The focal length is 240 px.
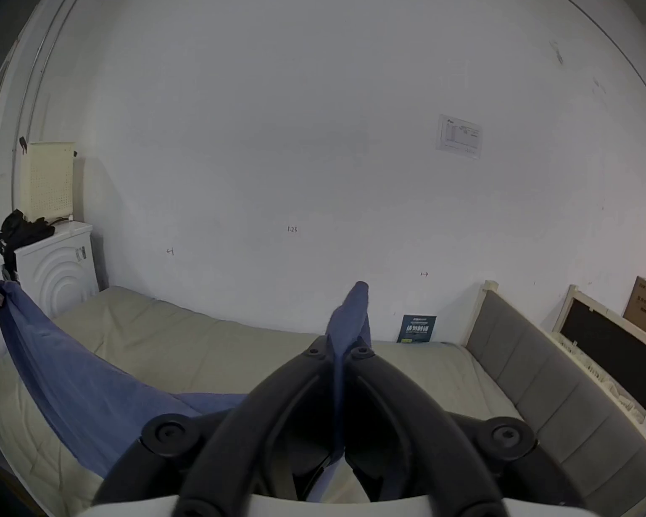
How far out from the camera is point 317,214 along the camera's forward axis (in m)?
0.889

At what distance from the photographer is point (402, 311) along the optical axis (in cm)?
101.4

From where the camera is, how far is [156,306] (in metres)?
1.027

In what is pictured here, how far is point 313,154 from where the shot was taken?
0.811m

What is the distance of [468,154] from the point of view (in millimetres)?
757

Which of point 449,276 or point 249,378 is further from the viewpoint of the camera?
point 449,276

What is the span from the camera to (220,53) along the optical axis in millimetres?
670

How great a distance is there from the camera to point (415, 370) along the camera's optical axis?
2.793 feet

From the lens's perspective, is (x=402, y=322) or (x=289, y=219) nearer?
(x=289, y=219)

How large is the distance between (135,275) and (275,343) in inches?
33.89

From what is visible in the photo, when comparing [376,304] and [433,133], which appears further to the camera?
[376,304]

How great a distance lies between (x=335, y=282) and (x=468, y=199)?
2.132 feet

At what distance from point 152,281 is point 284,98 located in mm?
1086

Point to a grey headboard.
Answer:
(551, 385)

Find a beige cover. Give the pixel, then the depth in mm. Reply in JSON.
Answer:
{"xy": [209, 341], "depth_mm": 901}

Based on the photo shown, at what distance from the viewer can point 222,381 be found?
716 millimetres

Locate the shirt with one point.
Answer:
(349, 315)

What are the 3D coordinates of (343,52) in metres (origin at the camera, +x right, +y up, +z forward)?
(0.058, 0.753, 0.654)

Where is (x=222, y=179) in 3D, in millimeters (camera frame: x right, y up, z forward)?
(-405, 303, 862)

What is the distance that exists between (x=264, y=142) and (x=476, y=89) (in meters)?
0.876
